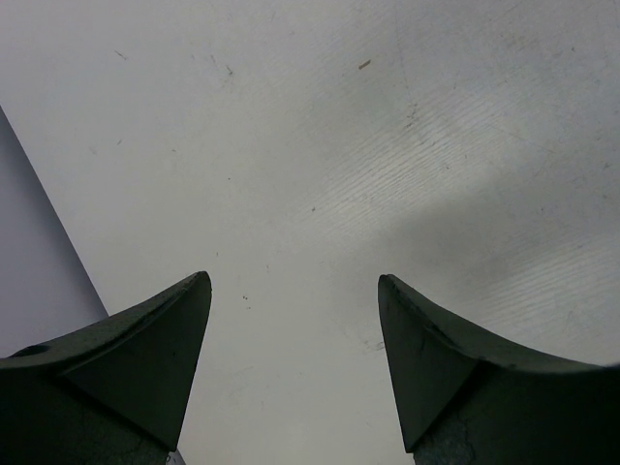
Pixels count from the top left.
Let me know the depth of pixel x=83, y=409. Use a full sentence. In this image, the depth of pixel x=83, y=409 is roughly 0.067 meters.
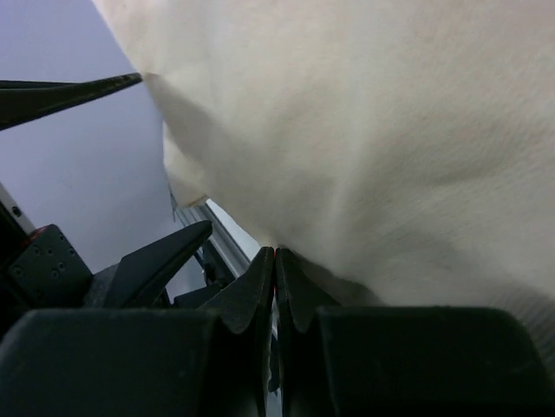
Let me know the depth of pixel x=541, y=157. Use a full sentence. In this image, the depth of pixel x=541, y=157 is roughly 0.061 meters.
